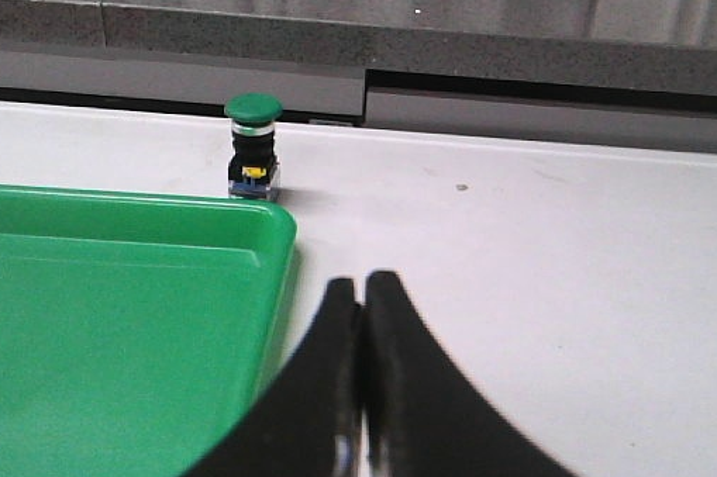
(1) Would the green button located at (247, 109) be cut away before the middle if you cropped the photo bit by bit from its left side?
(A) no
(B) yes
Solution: B
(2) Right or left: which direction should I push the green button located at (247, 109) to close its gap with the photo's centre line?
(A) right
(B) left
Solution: A
